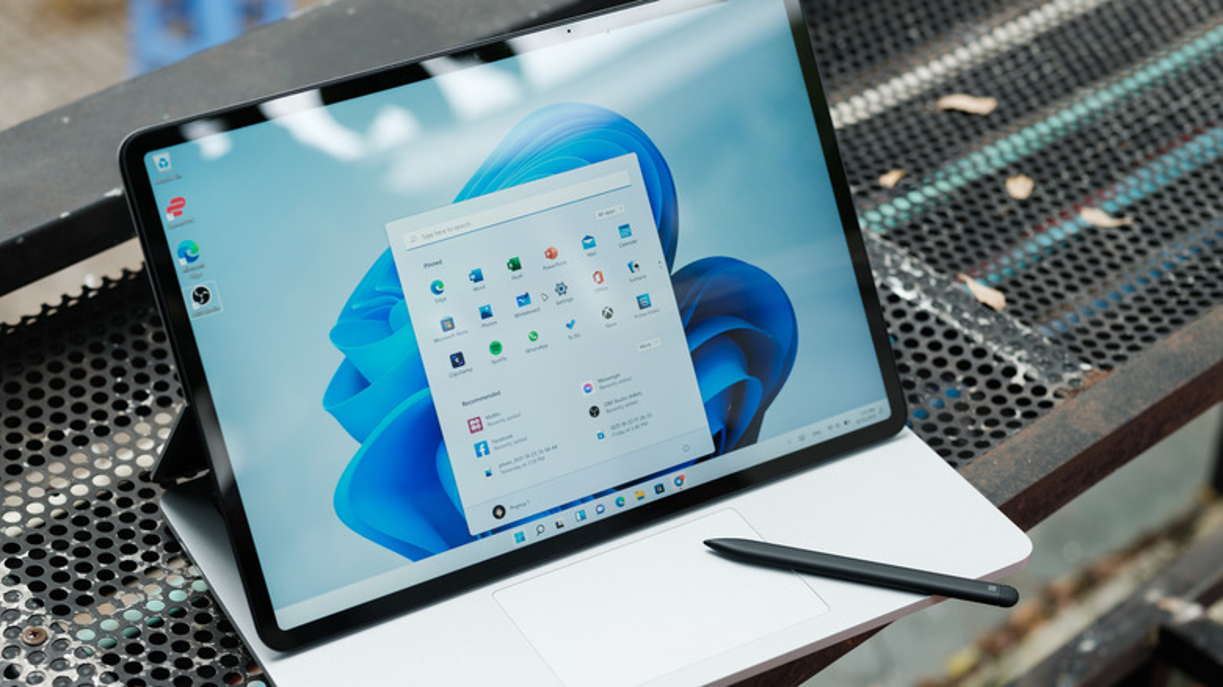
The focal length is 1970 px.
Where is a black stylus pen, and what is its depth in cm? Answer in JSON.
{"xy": [866, 571], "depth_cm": 83.1}
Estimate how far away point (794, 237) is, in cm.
89.4
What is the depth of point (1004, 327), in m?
0.981
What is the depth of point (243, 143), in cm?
80.6
